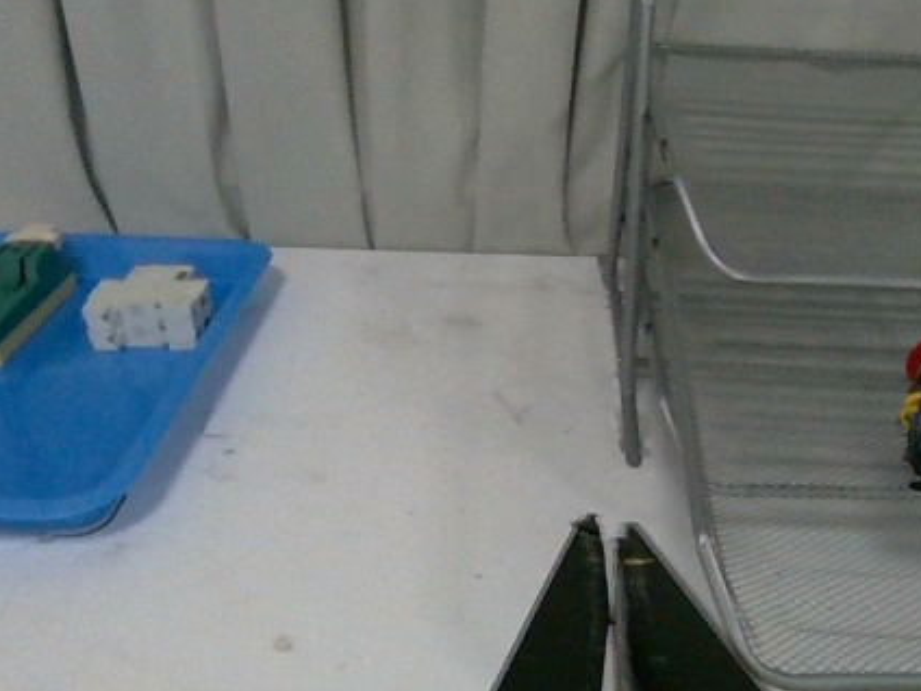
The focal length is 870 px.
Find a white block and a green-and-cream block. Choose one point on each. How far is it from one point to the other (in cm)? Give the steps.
White block: pixel (148, 307), depth ≈ 58.2 cm
Green-and-cream block: pixel (5, 298), depth ≈ 60.8 cm
Difference across the image ≈ 11.3 cm
Depth difference = 60.8 - 58.2 = 2.6 cm
Total distance = √(difference across the image² + depth difference²) = √(11.3² + 2.6²) = 11.6 cm
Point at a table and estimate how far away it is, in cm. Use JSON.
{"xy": [409, 524], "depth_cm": 46.7}
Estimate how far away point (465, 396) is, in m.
0.570
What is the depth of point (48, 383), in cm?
56.9
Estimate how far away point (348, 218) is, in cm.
72.2
